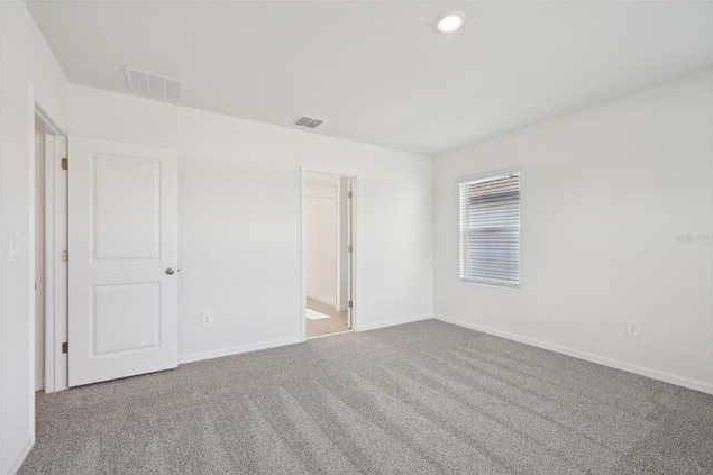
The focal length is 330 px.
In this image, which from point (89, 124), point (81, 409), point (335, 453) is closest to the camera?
point (335, 453)

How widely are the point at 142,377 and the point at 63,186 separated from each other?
1692mm

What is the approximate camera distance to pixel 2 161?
1595mm

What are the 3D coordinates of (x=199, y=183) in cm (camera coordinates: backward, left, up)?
(-327, 154, 53)

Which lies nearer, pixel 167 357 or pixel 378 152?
pixel 167 357

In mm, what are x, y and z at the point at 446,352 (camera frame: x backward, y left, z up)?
(-3500, -948, -1208)

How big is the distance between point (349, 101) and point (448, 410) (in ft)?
8.79

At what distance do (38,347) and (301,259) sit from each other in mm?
2331

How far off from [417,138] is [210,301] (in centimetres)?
303

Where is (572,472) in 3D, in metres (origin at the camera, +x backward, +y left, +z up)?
(-1.68, -1.10, -1.19)

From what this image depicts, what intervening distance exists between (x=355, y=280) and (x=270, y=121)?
7.10ft

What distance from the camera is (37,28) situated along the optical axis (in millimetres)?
2035

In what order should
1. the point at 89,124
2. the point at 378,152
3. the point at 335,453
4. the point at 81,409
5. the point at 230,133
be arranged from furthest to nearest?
the point at 378,152
the point at 230,133
the point at 89,124
the point at 81,409
the point at 335,453

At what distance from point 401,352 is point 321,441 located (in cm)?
172

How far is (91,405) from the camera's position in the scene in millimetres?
2369

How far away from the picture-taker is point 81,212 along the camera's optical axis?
267 centimetres

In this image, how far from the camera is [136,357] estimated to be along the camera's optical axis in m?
2.86

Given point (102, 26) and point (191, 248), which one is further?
point (191, 248)

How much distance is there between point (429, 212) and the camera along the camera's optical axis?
500cm

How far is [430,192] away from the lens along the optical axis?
5.00 m

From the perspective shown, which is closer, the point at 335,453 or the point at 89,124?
the point at 335,453

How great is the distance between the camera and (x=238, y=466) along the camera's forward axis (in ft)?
5.69

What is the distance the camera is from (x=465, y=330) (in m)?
4.32
